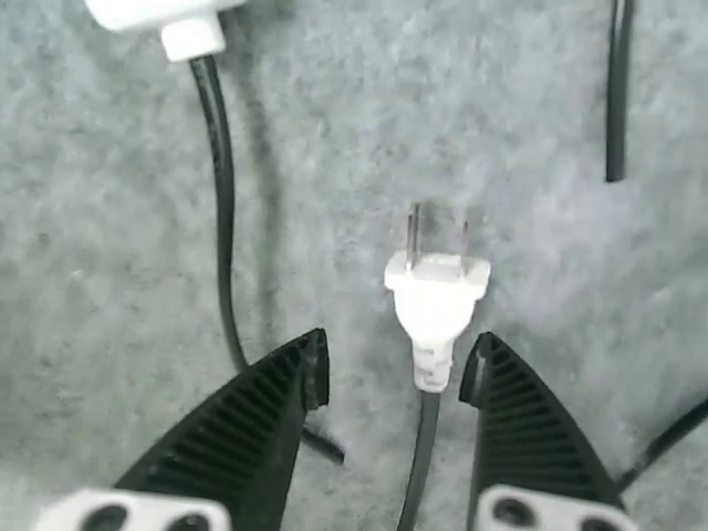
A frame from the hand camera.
What's the range from the camera to the spot at pixel (570,181), in inches?
Answer:
4.6
For my depth test, please say which of the spot at pixel (428,222) and the spot at pixel (564,488) is the farther object.
Answer:
spot at pixel (428,222)
How much greater is the camera distance to the spot at pixel (397,368) than to the spot at pixel (638,238), in inches?
Answer:
1.0
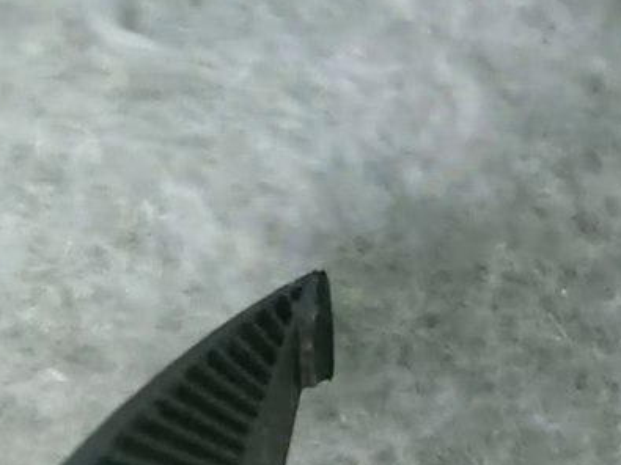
What's the range from the camera to the spot at pixel (516,374), in inches?
Answer:
5.4
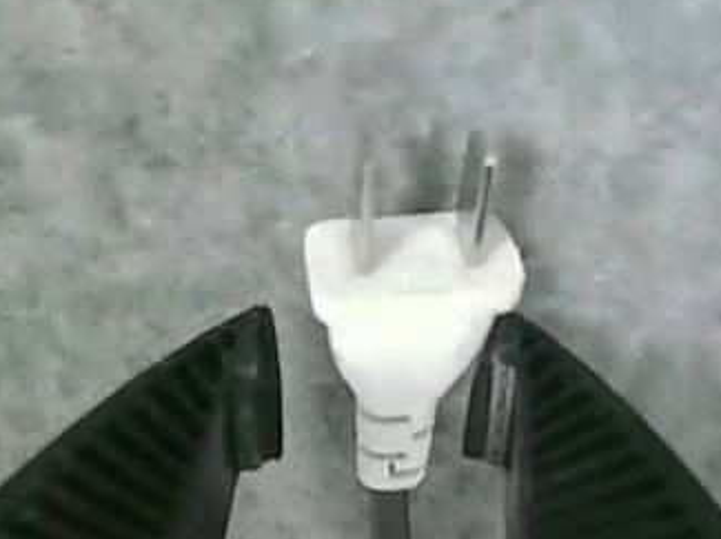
What's the range from the camera to the spot at pixel (329,242), in inches?
Answer:
4.9
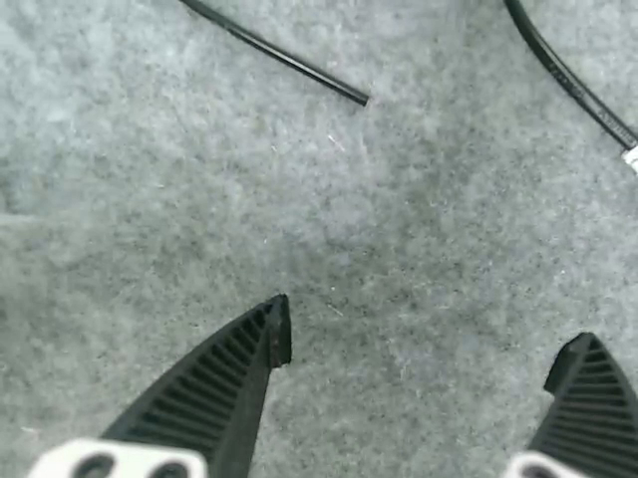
What's the range from the camera to the spot at pixel (33,21), in inches?
Answer:
5.2
